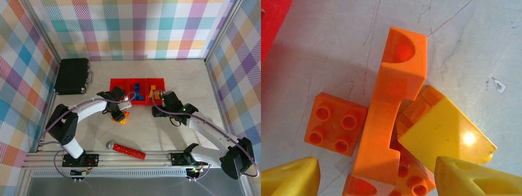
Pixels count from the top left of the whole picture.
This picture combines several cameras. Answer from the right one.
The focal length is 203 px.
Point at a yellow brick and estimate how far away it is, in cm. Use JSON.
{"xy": [445, 132], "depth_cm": 9.7}
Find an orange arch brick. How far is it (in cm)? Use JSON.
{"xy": [388, 117], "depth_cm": 9.1}
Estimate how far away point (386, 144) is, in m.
0.088
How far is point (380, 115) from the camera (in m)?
0.091
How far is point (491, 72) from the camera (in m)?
0.121
